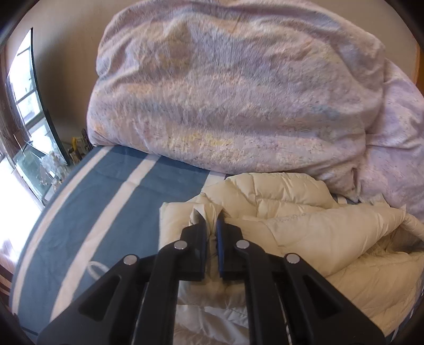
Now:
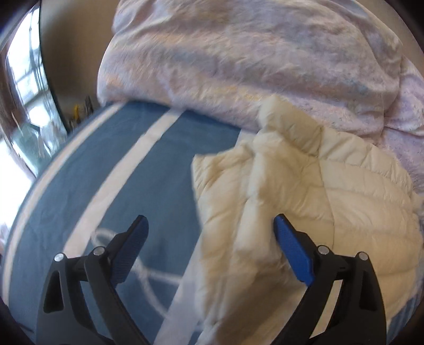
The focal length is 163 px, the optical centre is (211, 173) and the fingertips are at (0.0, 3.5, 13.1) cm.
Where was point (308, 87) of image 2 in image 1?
[272, 124]
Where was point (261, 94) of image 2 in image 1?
[225, 138]
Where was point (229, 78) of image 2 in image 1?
[194, 125]
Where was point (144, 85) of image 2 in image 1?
[124, 134]
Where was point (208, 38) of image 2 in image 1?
[174, 85]
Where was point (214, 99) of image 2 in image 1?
[182, 147]
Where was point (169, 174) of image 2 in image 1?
[144, 216]
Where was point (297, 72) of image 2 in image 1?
[259, 111]
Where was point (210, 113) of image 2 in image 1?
[180, 159]
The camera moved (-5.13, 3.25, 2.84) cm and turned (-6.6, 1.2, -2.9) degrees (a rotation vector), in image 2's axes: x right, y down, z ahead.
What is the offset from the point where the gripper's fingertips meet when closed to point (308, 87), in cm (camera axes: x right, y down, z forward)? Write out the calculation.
In image 1: (272, 124)
Lens distortion: too large to triangulate
Depth by eye ≈ 17.7 cm
Right of the camera ≈ 13.7 cm
Down from the camera ≈ -12.0 cm
Offset = (right, down, depth) − fingertips = (13.7, -12.0, 17.7) − (0.0, 3.5, 13.1) = (13.7, -15.5, 4.6) cm
Would the fingertips close on that exact spot? no
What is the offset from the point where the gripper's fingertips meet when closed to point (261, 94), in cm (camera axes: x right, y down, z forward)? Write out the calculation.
In image 1: (225, 138)
Lens distortion: too large to triangulate
Depth by eye ≈ 20.2 cm
Right of the camera ≈ 7.1 cm
Down from the camera ≈ -10.9 cm
Offset = (right, down, depth) − fingertips = (7.1, -10.9, 20.2) − (0.0, 3.5, 13.1) = (7.1, -14.4, 7.1) cm
Would the fingertips close on that exact spot? no
